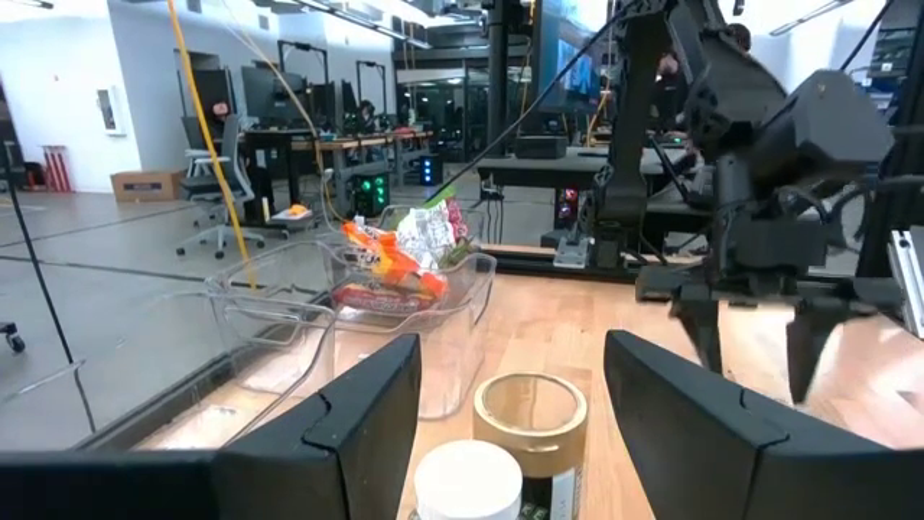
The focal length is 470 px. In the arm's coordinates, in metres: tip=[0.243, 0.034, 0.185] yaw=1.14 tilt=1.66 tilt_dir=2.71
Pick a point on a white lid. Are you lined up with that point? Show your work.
White lid: at (467, 475)
Spot straight below the gripper: below the picture
Offset right in the picture ≈ -0.010 m
Offset up in the picture ≈ 0.060 m
Picture right, in the arm's axes = (cos(yaw), sin(yaw)) = (cos(1.14), sin(1.14)) = (0.418, 0.909)
Picture up, in the arm's axes = (-sin(yaw), cos(yaw)) = (-0.909, 0.418)
Move = offset right × picture right + offset up × picture up = -0.010 × (0.418, 0.909) + 0.060 × (-0.909, 0.418) = (-0.059, 0.016) m
Goal = tip + move = (0.243, 0.034) + (-0.059, 0.016) = (0.184, 0.050) m
Distance to move = √((-0.059)² + 0.016²) = 0.061 m
Lined up (within 0.02 m)? 0.061 ≥ 0.02, so no
